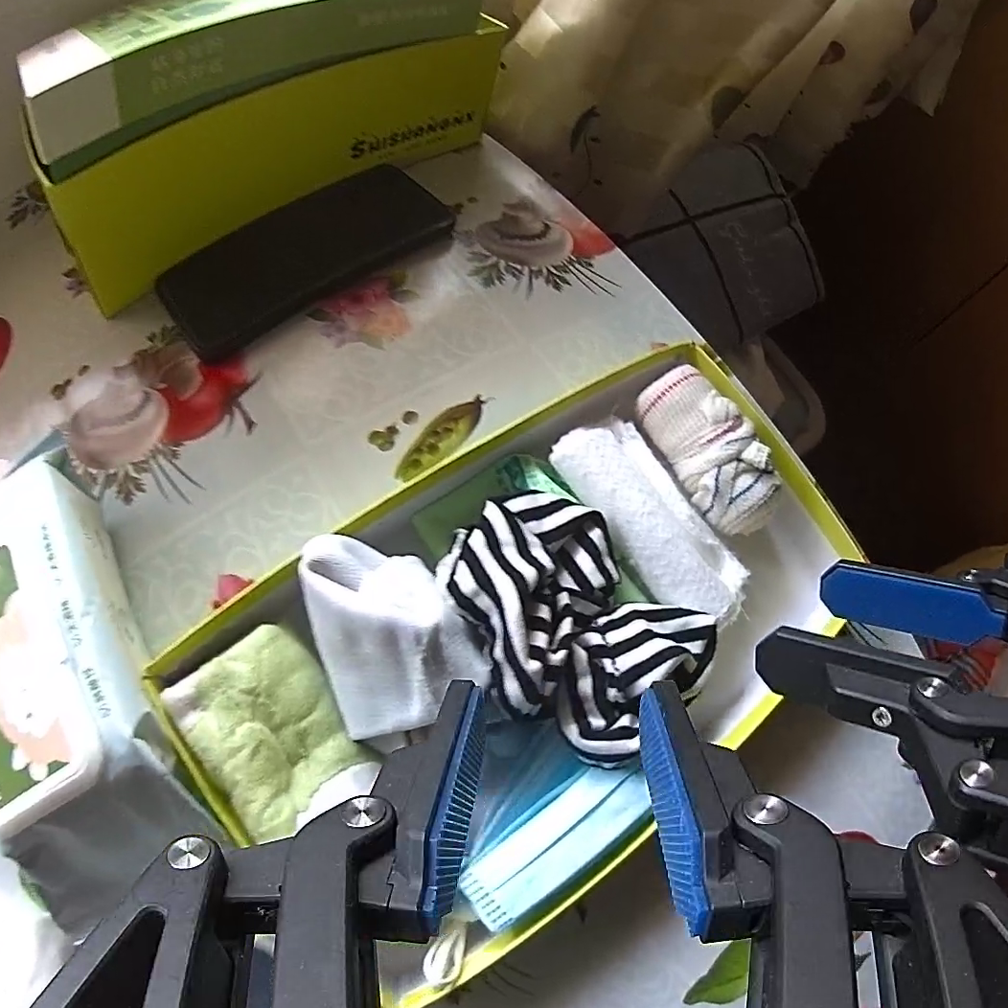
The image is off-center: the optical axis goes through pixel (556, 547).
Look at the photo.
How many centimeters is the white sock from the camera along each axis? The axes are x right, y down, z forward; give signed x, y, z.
(-5.5, 2.6, 16.8)
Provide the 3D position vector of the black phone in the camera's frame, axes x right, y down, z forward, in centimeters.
(-13.2, -15.0, 26.1)
